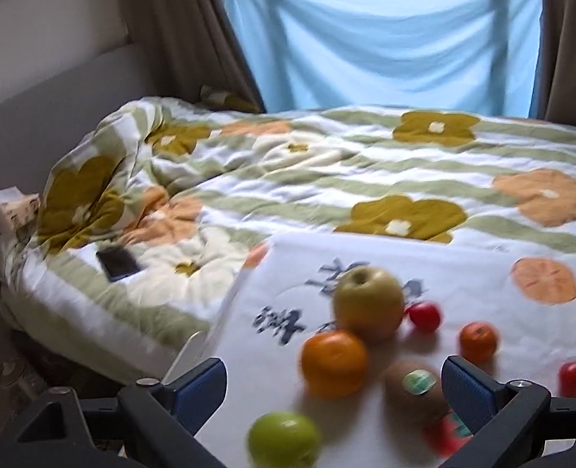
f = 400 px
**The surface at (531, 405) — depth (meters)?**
approx. 0.077m

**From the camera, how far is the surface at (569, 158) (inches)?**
approx. 38.2in

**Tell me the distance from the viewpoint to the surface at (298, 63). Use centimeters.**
approx. 167.3cm

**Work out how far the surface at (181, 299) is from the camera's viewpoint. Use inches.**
approx. 29.3in

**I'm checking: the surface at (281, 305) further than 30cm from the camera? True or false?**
true

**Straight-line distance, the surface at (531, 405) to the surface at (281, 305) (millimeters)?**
approx. 364mm

